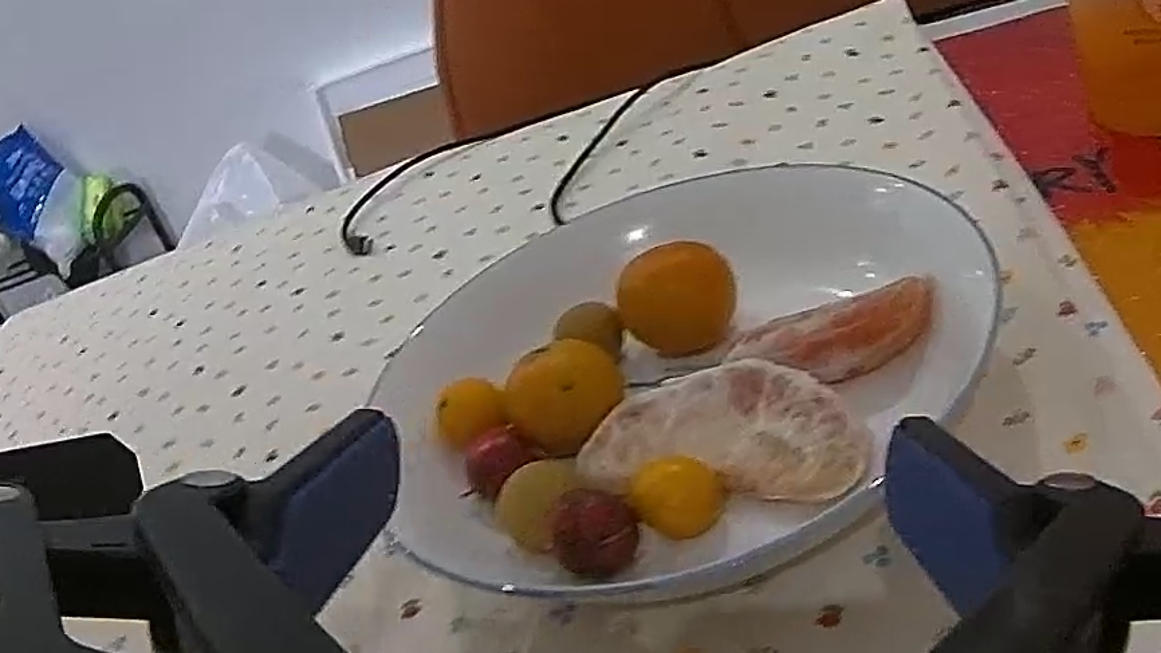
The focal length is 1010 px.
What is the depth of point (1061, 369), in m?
0.278
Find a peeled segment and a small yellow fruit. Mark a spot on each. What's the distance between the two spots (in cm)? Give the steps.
Peeled segment: pixel (776, 432), depth ~ 27.5 cm
Small yellow fruit: pixel (679, 492), depth ~ 26.4 cm
Offset in the image plane ~ 3.1 cm
Depth offset = 27.5 - 26.4 = 1.1 cm
Distance = sqrt(offset in the image plane**2 + depth offset**2) = sqrt(3.1**2 + 1.1**2) = 3.3 cm
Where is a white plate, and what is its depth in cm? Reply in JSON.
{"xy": [806, 232], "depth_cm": 36.2}
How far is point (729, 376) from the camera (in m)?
0.297
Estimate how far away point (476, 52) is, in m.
0.691
